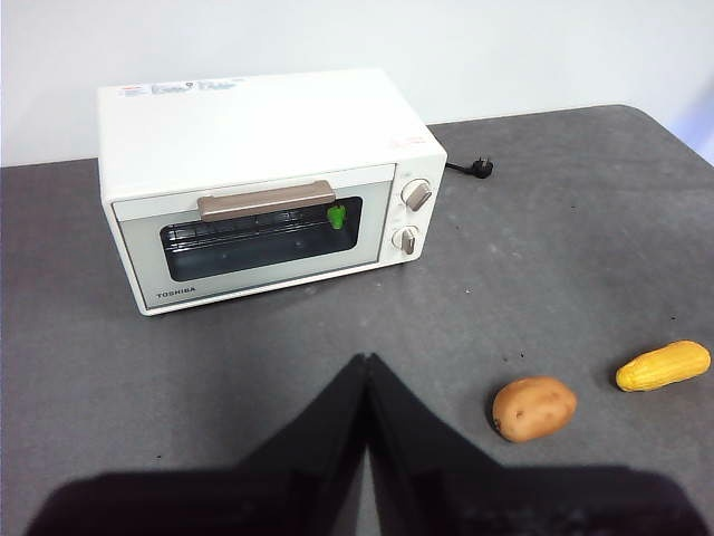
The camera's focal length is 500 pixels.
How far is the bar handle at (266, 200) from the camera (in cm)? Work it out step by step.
Real size: about 13.4 cm
Edges: (198, 210), (334, 191)
Apparent size = sqrt((334 - 198)^2 + (210 - 191)^2) = 137 px
Depth = focal length * real size / apparent size = 500 * 13.4 / 137 = 48.9 cm
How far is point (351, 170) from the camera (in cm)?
53.6
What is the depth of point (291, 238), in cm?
61.1
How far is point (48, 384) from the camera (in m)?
0.554
